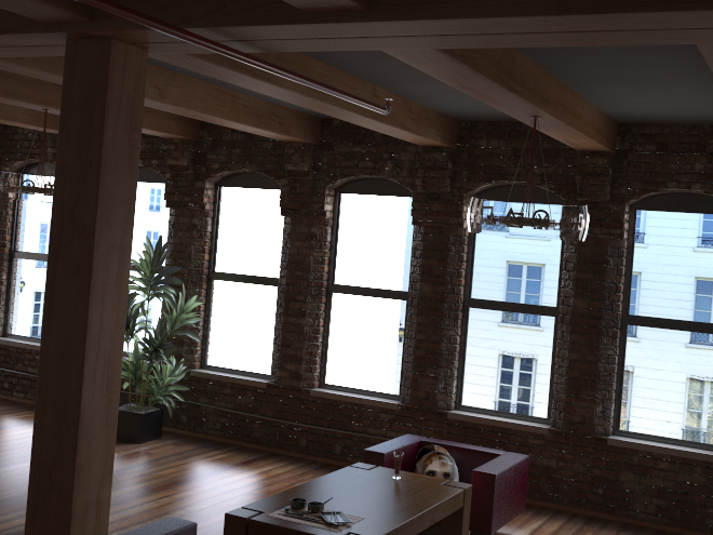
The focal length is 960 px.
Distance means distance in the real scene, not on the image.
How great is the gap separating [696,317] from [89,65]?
5615 millimetres

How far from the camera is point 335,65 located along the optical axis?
21.6 ft

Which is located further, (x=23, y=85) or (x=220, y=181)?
(x=220, y=181)

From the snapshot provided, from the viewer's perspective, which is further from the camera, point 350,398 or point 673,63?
point 350,398

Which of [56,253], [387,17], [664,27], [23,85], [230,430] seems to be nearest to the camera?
[664,27]

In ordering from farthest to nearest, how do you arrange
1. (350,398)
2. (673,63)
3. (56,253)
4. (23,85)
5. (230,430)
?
(230,430), (350,398), (23,85), (673,63), (56,253)

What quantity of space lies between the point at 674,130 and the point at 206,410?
17.9ft

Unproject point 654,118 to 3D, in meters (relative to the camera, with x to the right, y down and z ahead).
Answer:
(2.43, -1.22, 7.77)

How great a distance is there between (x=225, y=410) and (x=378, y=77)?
4.48 metres

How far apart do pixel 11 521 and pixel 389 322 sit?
3.94 m

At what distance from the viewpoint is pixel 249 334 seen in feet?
33.2

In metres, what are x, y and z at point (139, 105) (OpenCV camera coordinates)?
(-1.11, -0.83, 4.87)

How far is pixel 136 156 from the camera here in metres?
4.88

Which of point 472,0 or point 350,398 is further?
point 350,398

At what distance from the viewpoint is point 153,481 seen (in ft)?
27.2

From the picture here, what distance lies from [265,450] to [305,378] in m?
0.85

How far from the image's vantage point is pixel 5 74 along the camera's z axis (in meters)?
7.78

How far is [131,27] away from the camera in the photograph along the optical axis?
4.42m

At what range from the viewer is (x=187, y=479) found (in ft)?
27.7

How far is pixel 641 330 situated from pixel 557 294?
0.79m

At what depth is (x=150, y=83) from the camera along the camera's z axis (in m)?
7.16

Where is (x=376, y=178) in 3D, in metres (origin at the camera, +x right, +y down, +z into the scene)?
(0.20, -0.88, 9.46)

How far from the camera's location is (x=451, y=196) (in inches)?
349
